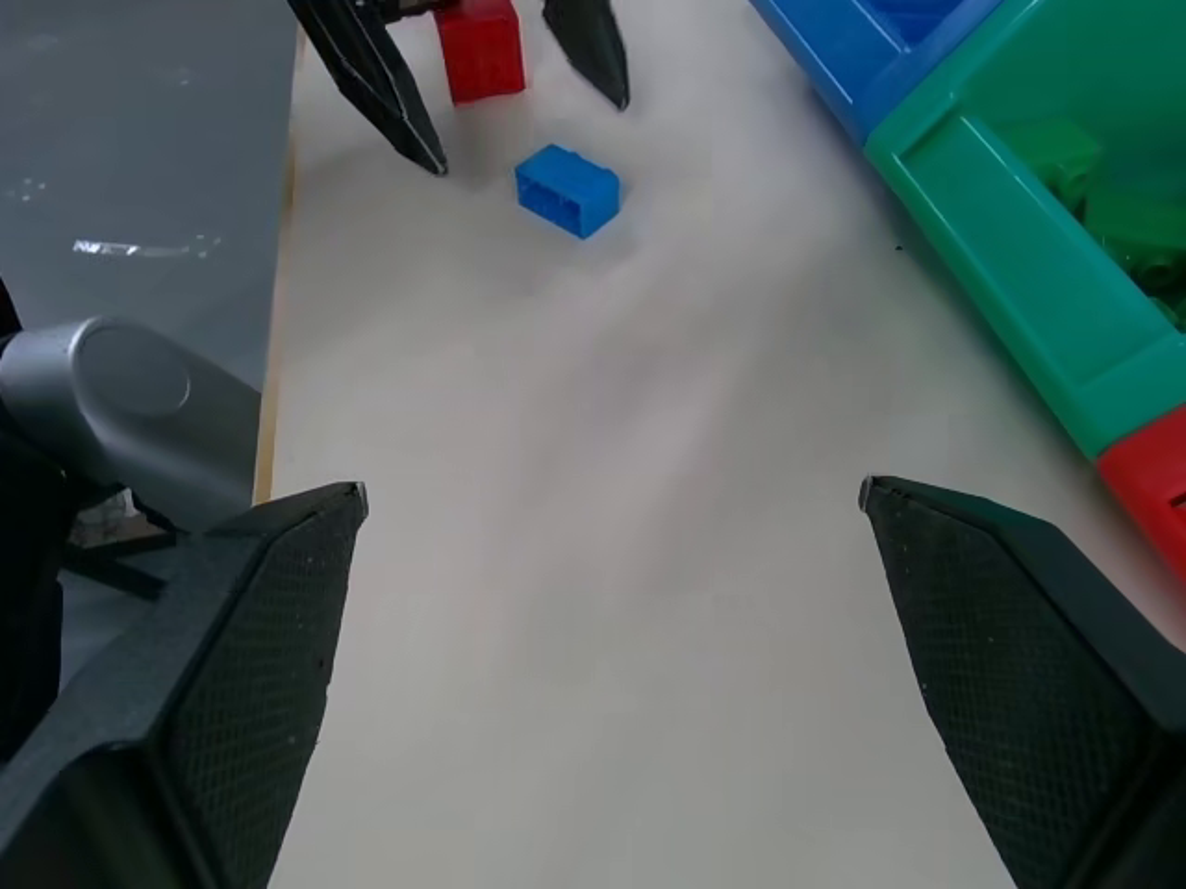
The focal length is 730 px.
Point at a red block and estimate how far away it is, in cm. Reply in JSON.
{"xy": [480, 47], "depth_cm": 28.9}
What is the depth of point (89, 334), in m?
0.35
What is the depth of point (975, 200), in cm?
19.9
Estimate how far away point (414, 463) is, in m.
0.20
